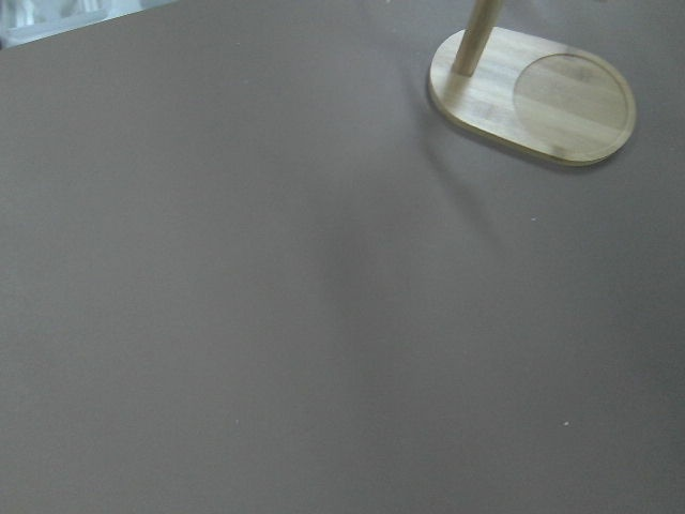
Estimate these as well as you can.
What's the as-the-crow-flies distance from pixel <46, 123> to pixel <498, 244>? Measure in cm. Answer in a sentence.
The straight-line distance between pixel <46, 123> and pixel <498, 244> is 46.7cm.
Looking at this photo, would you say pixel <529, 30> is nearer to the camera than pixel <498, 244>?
No.
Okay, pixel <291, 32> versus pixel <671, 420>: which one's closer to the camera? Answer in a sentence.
Of pixel <291, 32> and pixel <671, 420>, nearest the camera position is pixel <671, 420>.
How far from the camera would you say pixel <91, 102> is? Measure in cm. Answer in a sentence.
Judging by eye, pixel <91, 102> is 51.2cm from the camera.
